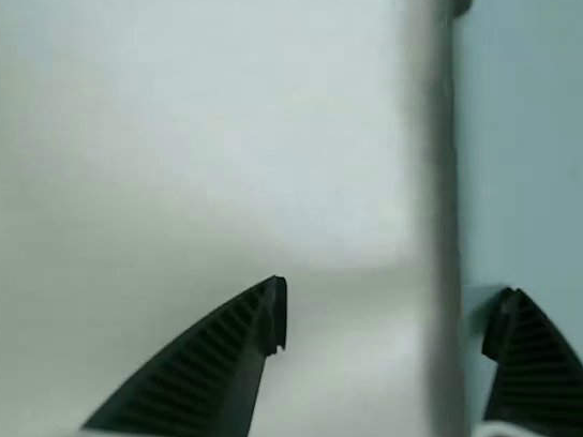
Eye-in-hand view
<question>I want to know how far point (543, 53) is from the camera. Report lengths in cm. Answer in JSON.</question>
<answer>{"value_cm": 12.3}</answer>
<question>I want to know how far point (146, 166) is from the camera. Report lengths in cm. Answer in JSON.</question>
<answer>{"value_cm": 12.5}</answer>
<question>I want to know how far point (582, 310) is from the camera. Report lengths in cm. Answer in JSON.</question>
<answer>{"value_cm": 13.7}</answer>
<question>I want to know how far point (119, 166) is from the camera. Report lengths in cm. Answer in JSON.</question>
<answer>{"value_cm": 12.5}</answer>
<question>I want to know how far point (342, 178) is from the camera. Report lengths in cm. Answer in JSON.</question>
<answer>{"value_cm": 12.7}</answer>
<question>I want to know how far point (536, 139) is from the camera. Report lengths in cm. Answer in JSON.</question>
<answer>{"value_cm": 12.7}</answer>
